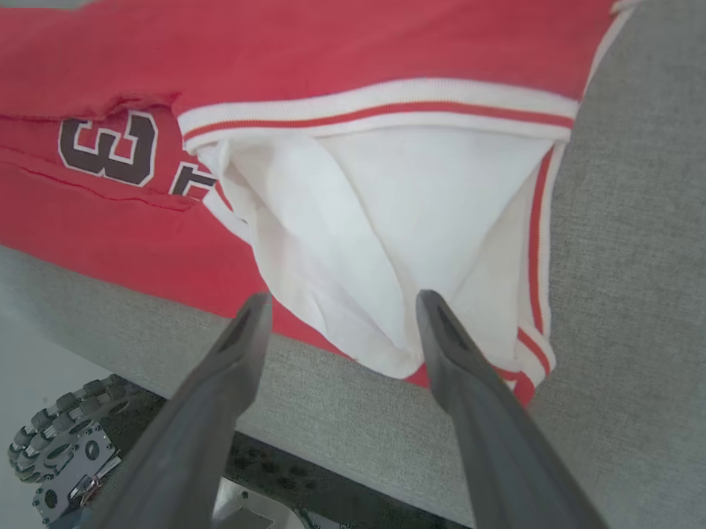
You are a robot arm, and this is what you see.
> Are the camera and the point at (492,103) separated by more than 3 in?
yep
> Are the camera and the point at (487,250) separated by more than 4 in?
yep
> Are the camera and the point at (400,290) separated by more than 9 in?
nope
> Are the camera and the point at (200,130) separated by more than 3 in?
yep
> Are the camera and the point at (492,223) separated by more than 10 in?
nope
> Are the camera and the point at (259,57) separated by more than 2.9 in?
yep
